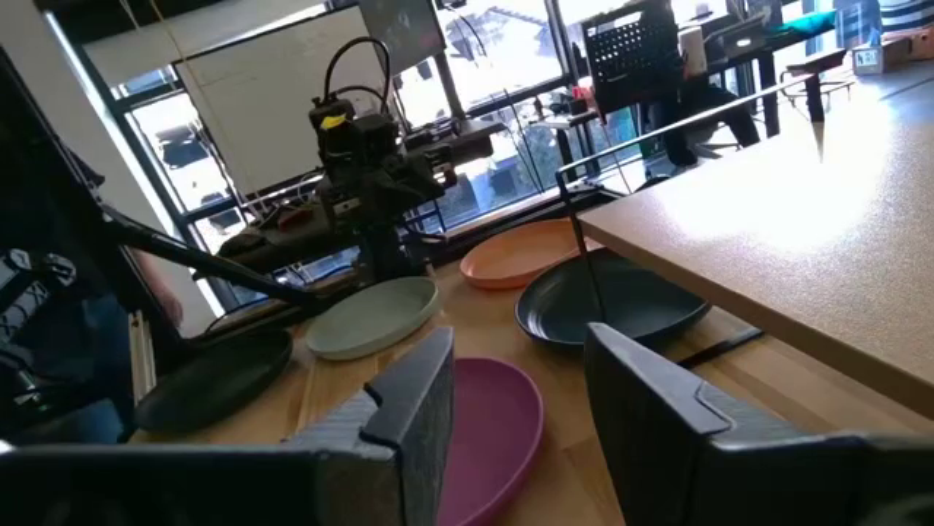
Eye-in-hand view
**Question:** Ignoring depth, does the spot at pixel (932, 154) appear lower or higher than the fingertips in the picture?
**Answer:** higher

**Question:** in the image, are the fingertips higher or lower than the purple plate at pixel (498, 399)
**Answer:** higher

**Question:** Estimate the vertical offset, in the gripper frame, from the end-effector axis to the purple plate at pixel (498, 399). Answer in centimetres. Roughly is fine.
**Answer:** down by 19 centimetres

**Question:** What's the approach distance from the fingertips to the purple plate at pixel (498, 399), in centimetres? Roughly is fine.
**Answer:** 24 centimetres

